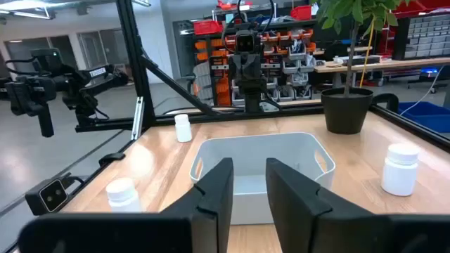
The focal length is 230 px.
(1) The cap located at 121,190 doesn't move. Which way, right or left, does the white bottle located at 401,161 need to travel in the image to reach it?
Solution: left
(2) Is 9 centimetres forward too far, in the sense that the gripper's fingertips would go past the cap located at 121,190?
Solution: no
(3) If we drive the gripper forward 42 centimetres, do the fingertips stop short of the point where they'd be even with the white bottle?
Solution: no
